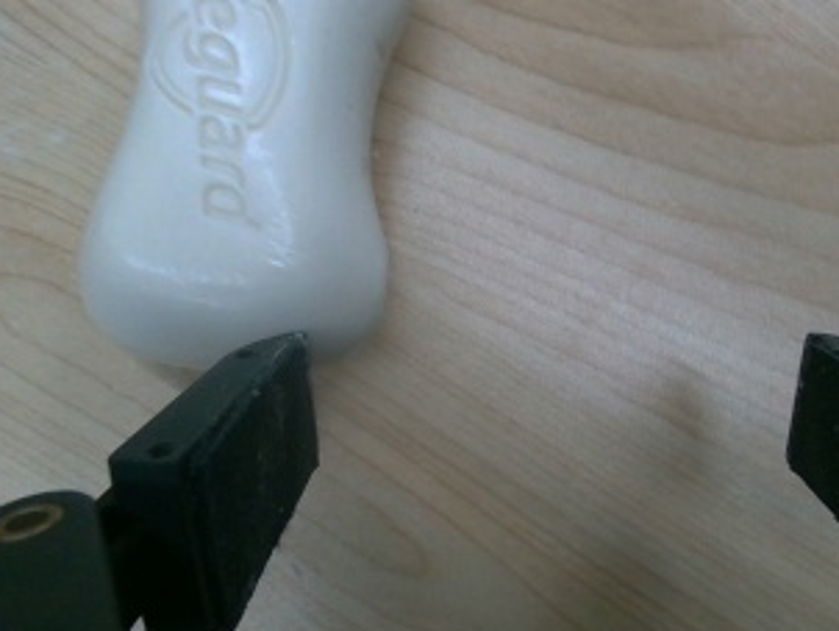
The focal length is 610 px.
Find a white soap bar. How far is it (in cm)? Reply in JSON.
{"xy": [234, 257], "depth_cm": 9.4}
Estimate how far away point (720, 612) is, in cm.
11.5
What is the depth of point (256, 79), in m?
0.096
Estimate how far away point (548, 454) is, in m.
0.118
